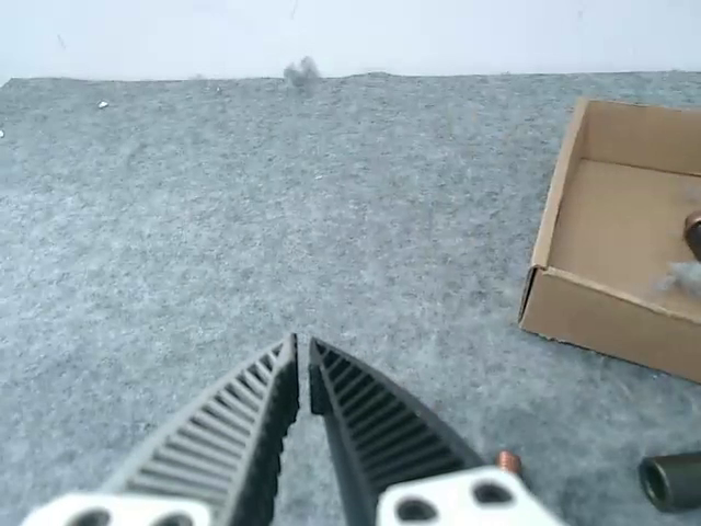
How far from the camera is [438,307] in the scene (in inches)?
9.46

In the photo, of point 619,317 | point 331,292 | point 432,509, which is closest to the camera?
point 432,509

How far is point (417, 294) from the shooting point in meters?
0.248

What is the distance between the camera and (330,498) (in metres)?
0.185

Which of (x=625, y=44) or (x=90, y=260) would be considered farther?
(x=625, y=44)

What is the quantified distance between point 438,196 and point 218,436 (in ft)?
0.771

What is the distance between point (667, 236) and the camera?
0.829 feet

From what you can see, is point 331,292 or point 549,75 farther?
point 549,75

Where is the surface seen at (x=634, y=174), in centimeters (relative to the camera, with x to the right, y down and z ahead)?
(16.4, -5.2, 28.8)

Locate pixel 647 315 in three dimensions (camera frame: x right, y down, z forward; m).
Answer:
(0.107, 0.018, 0.180)

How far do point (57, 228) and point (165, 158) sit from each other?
8.8 cm

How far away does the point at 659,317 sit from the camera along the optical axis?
179 millimetres

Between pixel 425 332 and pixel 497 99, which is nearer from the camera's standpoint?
pixel 425 332

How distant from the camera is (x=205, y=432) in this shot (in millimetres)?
89

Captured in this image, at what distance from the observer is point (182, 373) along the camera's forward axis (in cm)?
23.2

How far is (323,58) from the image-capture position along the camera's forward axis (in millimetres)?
420

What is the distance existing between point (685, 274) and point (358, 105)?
9.92 inches

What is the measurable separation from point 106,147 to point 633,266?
37.0 cm

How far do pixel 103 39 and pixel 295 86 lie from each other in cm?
18.5

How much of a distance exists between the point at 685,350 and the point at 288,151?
0.264 m

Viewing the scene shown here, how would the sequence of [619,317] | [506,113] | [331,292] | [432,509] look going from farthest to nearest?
[506,113]
[331,292]
[619,317]
[432,509]

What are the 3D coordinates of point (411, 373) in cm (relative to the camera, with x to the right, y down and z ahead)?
(2.6, 4.8, 21.7)

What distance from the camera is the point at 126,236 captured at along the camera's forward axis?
0.308m
